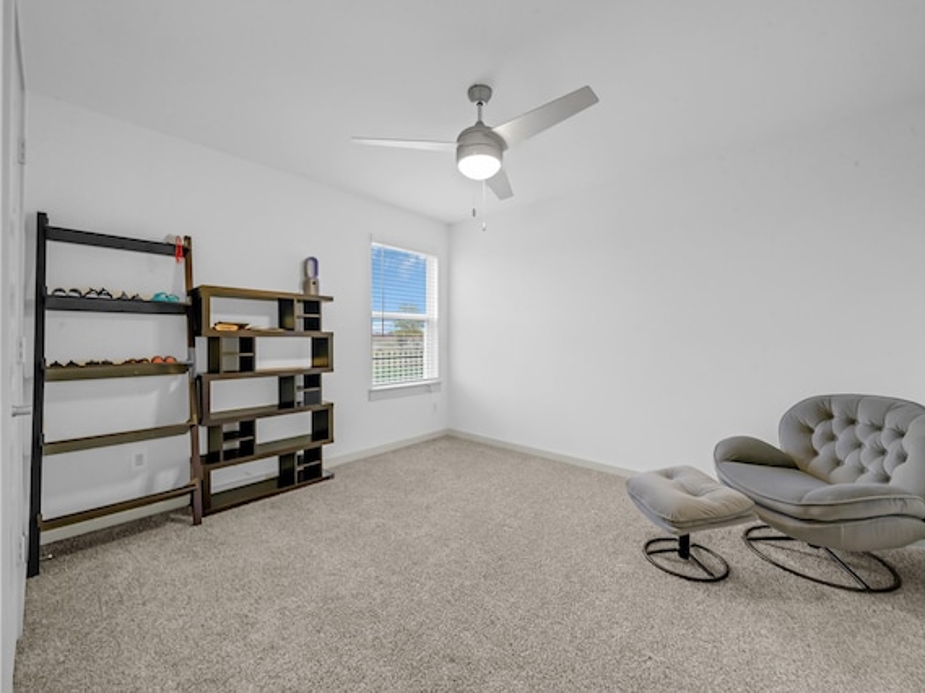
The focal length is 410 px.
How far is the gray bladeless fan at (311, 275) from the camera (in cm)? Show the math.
Edges: (311, 256), (311, 295)
Real size ≈ 34.6 cm
Apparent size = 295 − 256 = 39 px
Distance = focal length × real size ÷ apparent size = 410 × 34.6 ÷ 39 = 363.7 cm
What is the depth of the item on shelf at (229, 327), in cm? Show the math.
Edges: (213, 326), (248, 326)
Real size ≈ 25.5 cm
Apparent size = 248 − 213 = 35 px
Distance = focal length × real size ÷ apparent size = 410 × 25.5 ÷ 35 = 298.7 cm
